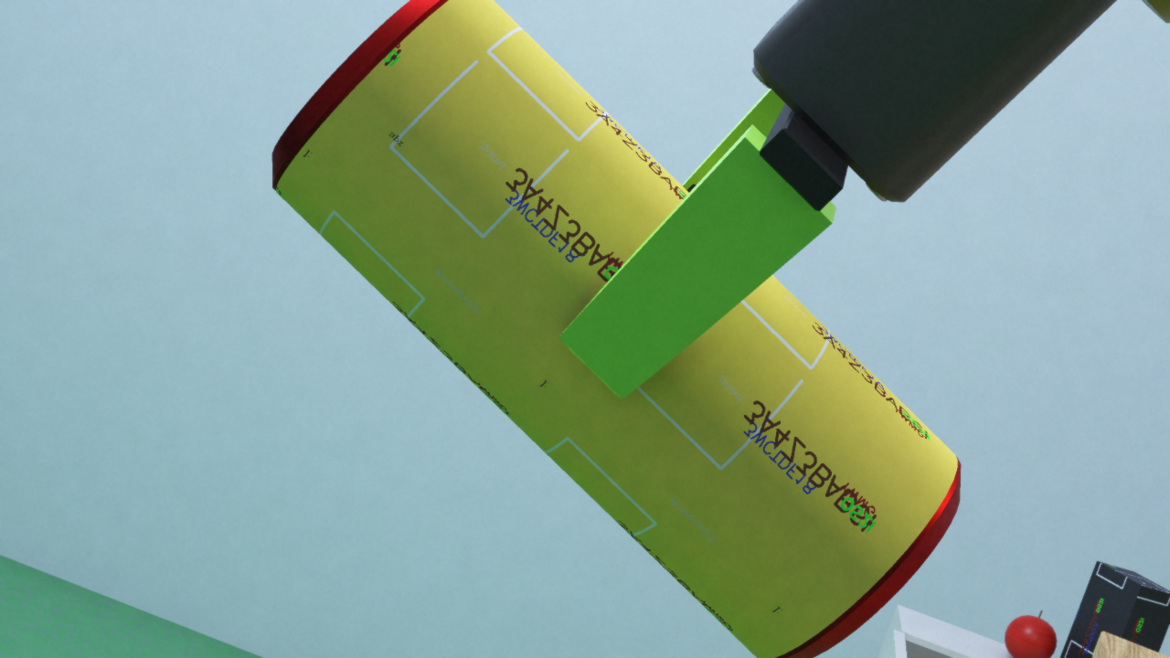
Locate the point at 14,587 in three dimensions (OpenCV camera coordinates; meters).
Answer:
(-1.049, 0.474, 3.470)

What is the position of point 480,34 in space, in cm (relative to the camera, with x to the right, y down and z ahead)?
(-1.8, -5.2, 33.1)

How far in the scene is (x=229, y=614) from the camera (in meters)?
3.571

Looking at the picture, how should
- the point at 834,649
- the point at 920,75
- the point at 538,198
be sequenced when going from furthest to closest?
the point at 834,649
the point at 538,198
the point at 920,75

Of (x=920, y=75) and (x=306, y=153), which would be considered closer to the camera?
(x=920, y=75)

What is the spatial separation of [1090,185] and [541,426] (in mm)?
3130

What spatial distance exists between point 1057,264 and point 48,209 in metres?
1.869

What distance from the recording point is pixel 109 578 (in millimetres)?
3599

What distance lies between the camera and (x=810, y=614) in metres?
0.332

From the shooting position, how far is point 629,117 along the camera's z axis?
3.426 meters

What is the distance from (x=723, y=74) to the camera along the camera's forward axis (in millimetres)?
3400

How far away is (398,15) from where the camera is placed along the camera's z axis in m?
0.328

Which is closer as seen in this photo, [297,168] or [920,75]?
[920,75]

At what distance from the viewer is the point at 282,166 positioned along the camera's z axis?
333 millimetres

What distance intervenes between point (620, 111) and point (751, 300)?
3.118m

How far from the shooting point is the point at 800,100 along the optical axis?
307 mm

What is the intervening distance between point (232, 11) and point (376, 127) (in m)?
3.298
